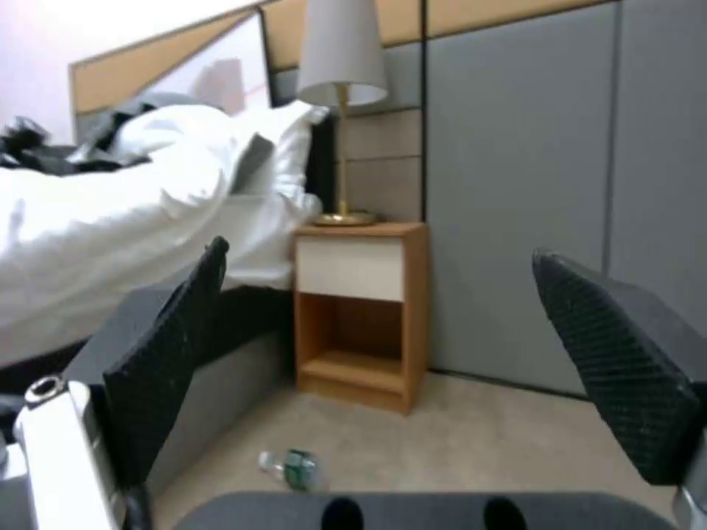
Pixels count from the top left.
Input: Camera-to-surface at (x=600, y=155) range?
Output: 102.8 centimetres
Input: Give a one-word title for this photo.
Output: Bedroom
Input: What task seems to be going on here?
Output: The gripper seems to be moving to pick up the plastic bottle from the floor.
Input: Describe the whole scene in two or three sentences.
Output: A bed with rumpled white bedding stands beside a wooden nightstand with a white drawer and a lamp on top, against a grey panelled wall. A clear plastic bottle with a green label lies on the beige floor. Two black gripper fingers frame the view from the left and right.
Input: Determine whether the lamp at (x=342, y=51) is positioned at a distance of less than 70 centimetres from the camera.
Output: no
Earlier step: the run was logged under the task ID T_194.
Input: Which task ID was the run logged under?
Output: Task ID T_194
